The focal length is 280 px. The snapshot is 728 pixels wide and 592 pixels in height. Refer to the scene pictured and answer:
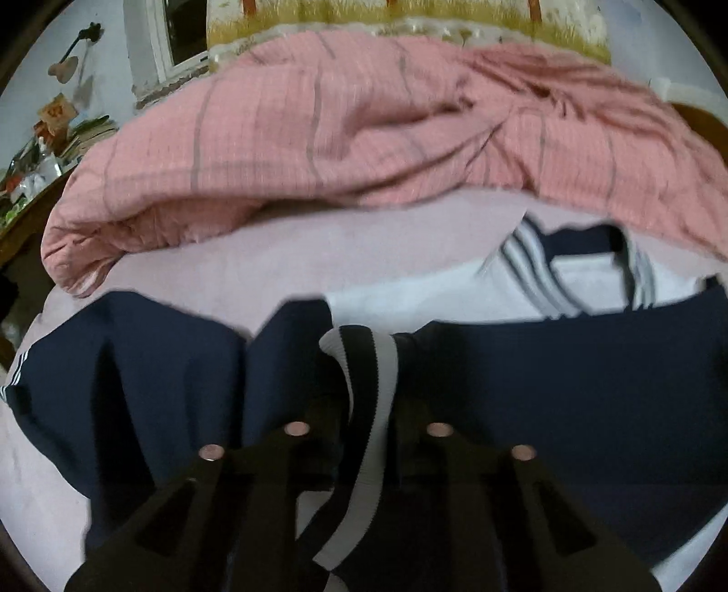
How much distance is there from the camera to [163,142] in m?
0.179

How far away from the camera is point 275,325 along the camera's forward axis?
146 millimetres

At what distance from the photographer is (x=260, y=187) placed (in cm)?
22.6

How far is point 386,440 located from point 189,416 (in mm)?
103

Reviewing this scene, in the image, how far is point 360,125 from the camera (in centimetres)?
24.2

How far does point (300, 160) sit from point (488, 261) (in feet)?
0.607

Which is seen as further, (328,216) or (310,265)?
(328,216)

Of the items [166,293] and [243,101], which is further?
[166,293]

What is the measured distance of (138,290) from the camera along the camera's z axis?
0.780ft

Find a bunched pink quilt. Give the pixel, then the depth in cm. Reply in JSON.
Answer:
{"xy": [345, 132], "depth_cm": 23.6}

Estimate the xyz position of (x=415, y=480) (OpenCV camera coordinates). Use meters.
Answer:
(0.014, 0.046, 0.062)

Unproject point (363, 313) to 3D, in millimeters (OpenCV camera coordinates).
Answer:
(0, 6, 175)

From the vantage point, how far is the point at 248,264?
0.240 m

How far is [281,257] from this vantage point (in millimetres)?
240

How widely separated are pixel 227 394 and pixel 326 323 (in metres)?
0.066

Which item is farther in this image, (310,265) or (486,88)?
(486,88)

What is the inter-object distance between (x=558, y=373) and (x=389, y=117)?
280mm

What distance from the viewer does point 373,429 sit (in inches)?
3.55
